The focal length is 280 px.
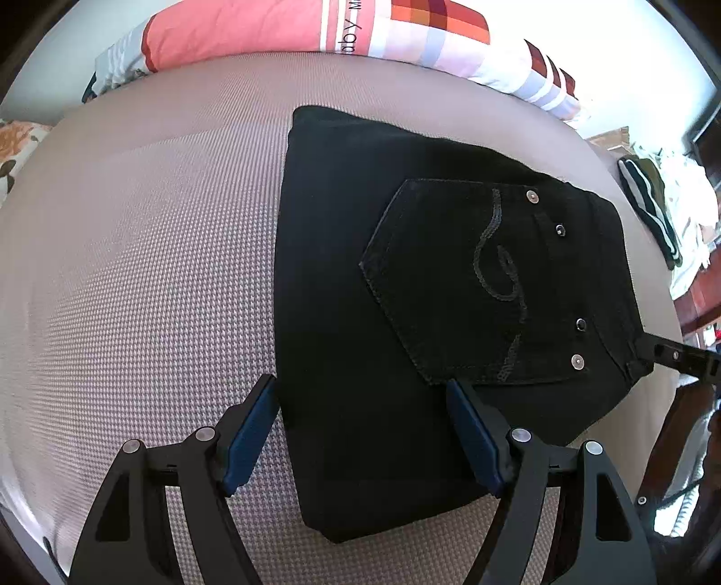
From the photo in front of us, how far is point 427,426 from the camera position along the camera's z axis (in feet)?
0.34

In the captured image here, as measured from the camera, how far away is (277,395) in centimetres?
10.1

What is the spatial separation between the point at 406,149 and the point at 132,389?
0.20 m

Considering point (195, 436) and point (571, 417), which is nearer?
point (195, 436)

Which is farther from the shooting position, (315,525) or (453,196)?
(453,196)

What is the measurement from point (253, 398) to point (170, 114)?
30.0cm

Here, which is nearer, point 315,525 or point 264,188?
point 315,525

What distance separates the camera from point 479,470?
65mm

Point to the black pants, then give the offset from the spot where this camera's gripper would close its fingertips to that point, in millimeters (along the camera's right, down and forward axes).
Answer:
(406, 314), offset (20, -30, -12)

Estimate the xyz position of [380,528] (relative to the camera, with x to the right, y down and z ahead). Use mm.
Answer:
(8, 95, 88)

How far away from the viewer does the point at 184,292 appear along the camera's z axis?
0.411ft

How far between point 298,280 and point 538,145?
15.63 inches

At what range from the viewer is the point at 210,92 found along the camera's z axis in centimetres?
20.8

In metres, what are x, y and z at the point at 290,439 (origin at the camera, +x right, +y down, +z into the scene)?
(-0.029, 0.055, 0.100)

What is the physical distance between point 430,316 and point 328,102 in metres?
0.24

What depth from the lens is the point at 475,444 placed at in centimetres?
7.1

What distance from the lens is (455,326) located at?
0.385 ft

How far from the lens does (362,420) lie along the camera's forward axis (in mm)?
105
